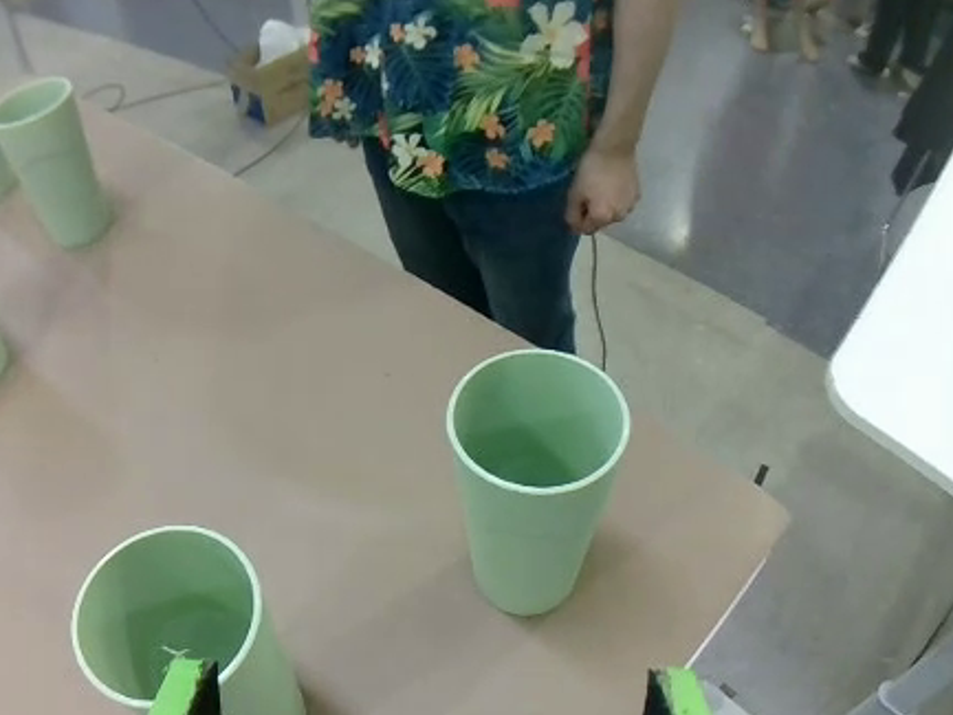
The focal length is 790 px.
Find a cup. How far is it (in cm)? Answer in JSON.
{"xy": [538, 421], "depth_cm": 42.4}
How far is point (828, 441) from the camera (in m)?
1.604
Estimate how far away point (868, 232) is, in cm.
201.1
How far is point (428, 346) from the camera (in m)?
0.630
